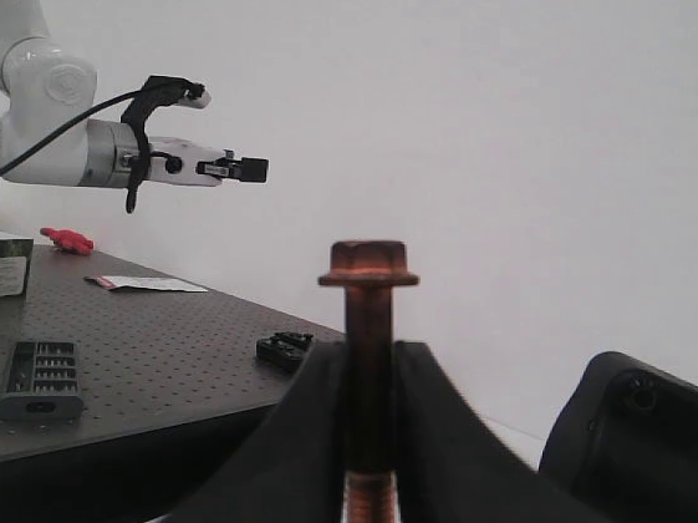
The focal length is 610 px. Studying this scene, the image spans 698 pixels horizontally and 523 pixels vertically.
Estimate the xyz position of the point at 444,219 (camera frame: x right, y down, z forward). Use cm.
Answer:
(15.2, -6.6, 96.5)

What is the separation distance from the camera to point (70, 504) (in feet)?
1.76

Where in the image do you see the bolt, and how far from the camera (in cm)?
(370, 309), 10.9 cm

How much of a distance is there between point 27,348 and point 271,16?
815mm

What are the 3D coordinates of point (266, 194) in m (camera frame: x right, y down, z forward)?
(-0.168, -0.137, 1.253)

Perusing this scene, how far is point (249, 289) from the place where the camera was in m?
1.29

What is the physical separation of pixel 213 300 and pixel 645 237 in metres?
0.79

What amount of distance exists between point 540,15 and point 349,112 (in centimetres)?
37.7

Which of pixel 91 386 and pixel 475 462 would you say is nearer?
pixel 475 462

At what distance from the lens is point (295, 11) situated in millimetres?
1174

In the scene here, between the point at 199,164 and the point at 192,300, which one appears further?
the point at 192,300

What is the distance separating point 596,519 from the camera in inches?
2.55

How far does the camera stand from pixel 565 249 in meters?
0.83

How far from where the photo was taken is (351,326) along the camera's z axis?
4.37 inches

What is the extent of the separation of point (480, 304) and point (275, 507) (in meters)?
0.88

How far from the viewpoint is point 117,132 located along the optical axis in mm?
682

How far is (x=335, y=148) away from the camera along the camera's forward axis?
3.682 ft

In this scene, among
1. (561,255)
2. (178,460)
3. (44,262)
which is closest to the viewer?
(178,460)
